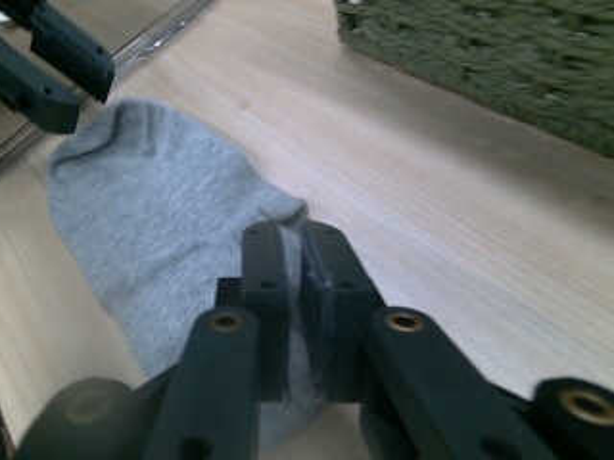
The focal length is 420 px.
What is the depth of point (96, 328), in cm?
15.3
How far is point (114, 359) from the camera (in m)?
0.14
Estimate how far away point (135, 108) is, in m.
0.19
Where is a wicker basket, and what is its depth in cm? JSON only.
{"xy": [551, 60], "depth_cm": 12.0}
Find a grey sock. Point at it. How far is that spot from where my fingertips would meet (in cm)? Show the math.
Where the fingertips would meet: at (285, 260), depth ~ 11.2 cm
Grey sock: at (158, 194), depth ~ 16.5 cm
Forward = object depth - fingertip depth = 16.5 - 11.2 = 5.3 cm
Right of the fingertips ~ -4.6 cm
Down from the fingertips ~ -2.2 cm
Straight-line distance = sqrt(forward**2 + right**2 + down**2) = sqrt(5.3**2 + (-4.6)**2 + (-2.2)**2) = 7.4 cm
